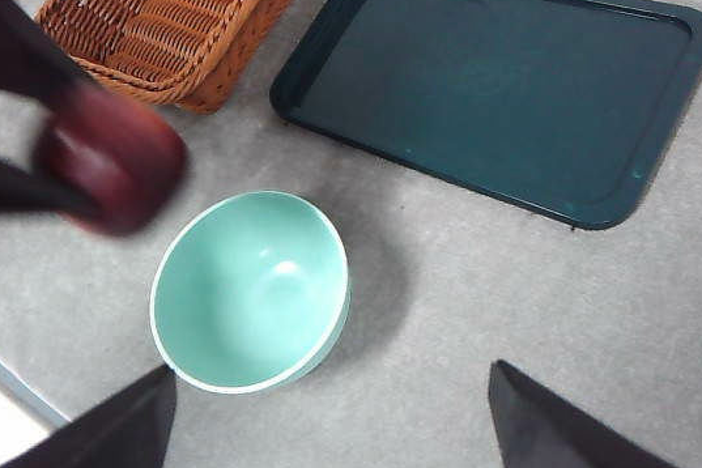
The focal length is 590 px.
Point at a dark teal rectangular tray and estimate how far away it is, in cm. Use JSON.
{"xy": [498, 85], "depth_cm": 39.4}
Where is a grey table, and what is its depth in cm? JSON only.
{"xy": [452, 322], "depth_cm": 34.2}
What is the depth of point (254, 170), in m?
0.43
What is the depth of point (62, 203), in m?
0.20
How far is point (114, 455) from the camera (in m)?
0.09
